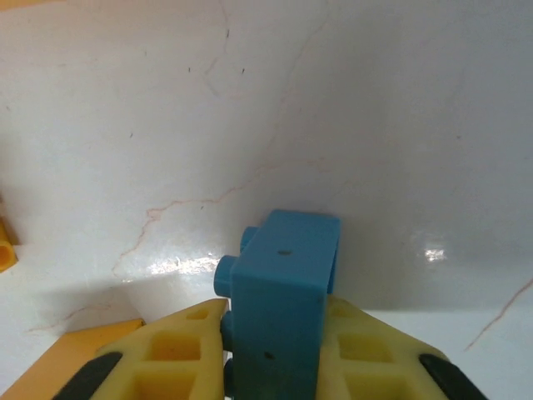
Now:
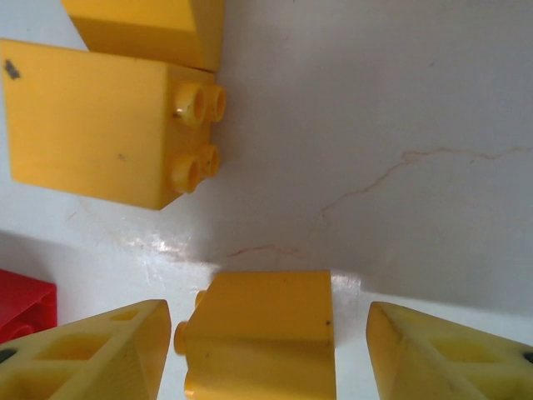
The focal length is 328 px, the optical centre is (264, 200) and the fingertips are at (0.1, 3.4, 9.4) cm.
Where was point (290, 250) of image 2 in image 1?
[105, 306]
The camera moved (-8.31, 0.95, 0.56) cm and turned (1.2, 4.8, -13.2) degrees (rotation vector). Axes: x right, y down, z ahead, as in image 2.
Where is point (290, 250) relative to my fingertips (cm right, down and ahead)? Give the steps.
Match in image 1: (105, 306)
Lens distortion: small
With the camera's turn undone = (105, 306) rotated by (-1.2, -4.8, 13.2) degrees = (46, 274)
Disparity in x = 46 − 290 = -244 px
Pixels from centre = 46 − 264 = -218 px
Depth = (focal length × move right − pixels from centre × move ahead) ÷ disparity = (328 × (-8.31) − (-218) × 0.56) ÷ (-244) = (-2725.68 − (-122.08)) ÷ (-244) = -2603.6 ÷ (-244) = 10.7 cm
Right of the camera = (x − centre x) × depth ÷ focal length = (290 − 264) × 10.7 ÷ 328 = 0.8 cm
Down from the camera = (y − centre y) × depth ÷ focal length = (250 − 200) × 10.7 ÷ 328 = 1.6 cm
Offset = (right, down, depth) − fingertips = (0.8, 1.6, 10.7) − (0.1, 3.4, 9.4) = (0.7, -1.8, 1.3) cm
Between the fingers? no
